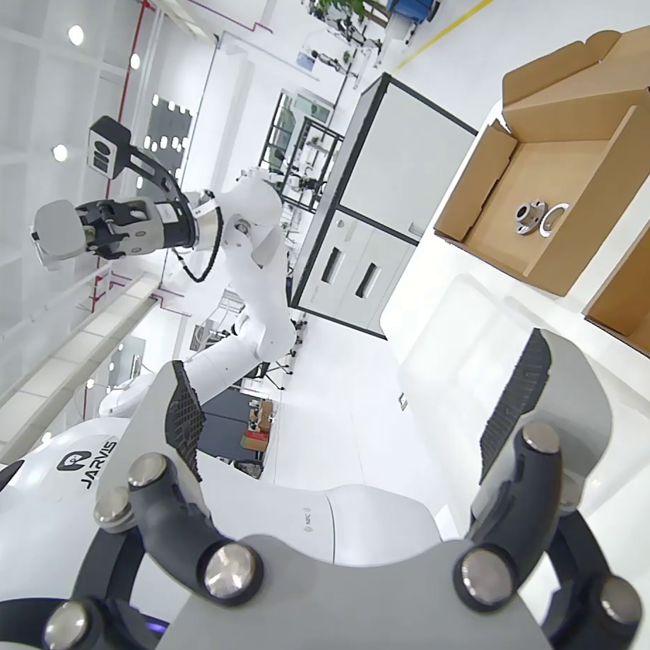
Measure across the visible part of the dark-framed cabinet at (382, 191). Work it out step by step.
True span ≈ 75.5 cm
Edges: (323, 318), (426, 98)
Span in the image = sqrt((426 - 323)^2 + (318 - 98)^2) = 243 px
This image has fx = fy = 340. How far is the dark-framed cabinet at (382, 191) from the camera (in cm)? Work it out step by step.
Distance from the camera = focal length * true span / span in the image = 340 * 75.5 / 243 = 105.6 cm
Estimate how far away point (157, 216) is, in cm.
39.2
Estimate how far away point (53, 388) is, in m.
4.541
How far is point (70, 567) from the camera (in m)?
0.307
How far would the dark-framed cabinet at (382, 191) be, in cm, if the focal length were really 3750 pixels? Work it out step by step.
Distance from the camera = focal length * true span / span in the image = 3750 * 75.5 / 243 = 1165.1 cm
